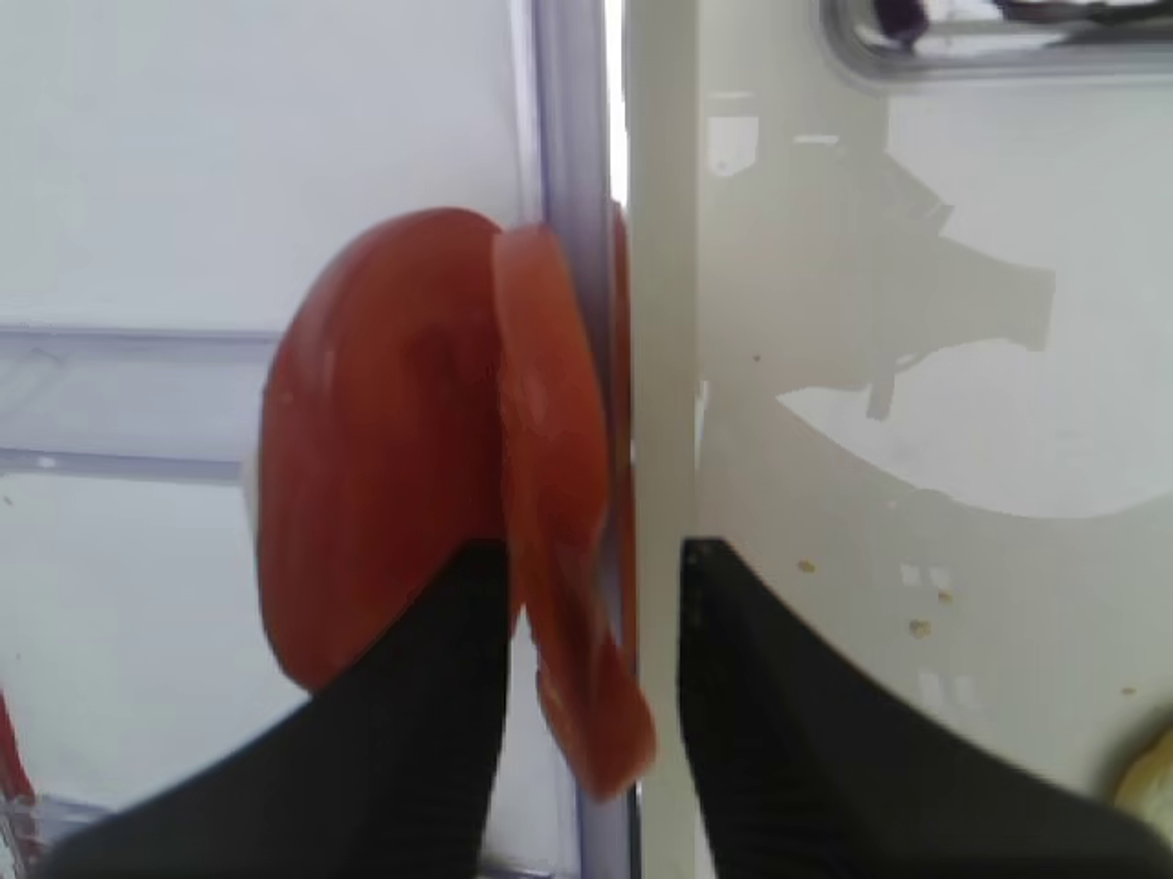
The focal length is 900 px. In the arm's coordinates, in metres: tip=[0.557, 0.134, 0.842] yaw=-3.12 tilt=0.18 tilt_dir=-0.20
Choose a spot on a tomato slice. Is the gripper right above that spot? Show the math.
Tomato slice: pixel (552, 401)
Going straight down, the gripper lands at: (596, 604)
Gap right in the picture ≈ -0.004 m
Gap up in the picture ≈ 0.030 m
Picture right, in the arm's axes = (cos(yaw), sin(yaw)) = (cos(-3.12), sin(-3.12)) = (-1.000, -0.022)
Picture up, in the arm's axes = (-sin(yaw), cos(yaw)) = (0.022, -1.000)
Move = gap right × picture right + gap up × picture up = -0.004 × (-1.000, -0.022) + 0.030 × (0.022, -1.000) = (0.005, -0.030) m
Target = tip + move = (0.557, 0.134) + (0.005, -0.030) = (0.562, 0.104) m
Length of the move = √(0.005² + (-0.030)²) = 0.030 m
Lined up (within 0.02 m)? 0.030 ≥ 0.02, so no
